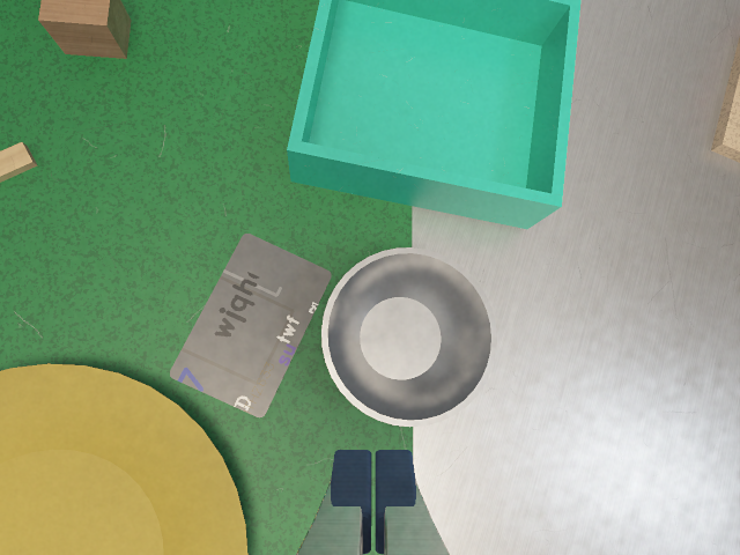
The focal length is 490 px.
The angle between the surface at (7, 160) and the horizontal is 0 deg.
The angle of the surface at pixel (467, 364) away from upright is 28 deg.
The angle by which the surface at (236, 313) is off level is 0 deg.
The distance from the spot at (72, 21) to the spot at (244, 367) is 20 cm.
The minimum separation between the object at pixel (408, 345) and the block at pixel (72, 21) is 18 cm.
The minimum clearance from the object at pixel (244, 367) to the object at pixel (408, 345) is 2 cm.
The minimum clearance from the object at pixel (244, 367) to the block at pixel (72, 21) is 12 cm.
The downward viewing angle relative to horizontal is 78 deg.
